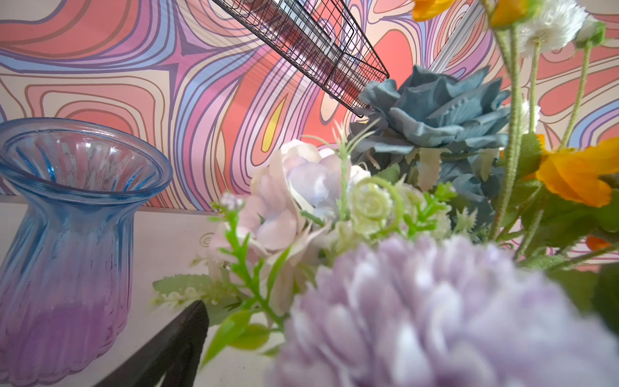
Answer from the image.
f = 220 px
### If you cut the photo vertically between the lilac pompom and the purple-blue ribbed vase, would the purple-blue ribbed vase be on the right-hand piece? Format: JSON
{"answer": "no"}

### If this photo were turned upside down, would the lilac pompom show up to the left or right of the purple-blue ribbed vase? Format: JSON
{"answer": "left"}

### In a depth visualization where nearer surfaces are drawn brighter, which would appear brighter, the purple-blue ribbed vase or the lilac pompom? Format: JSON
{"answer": "the lilac pompom"}

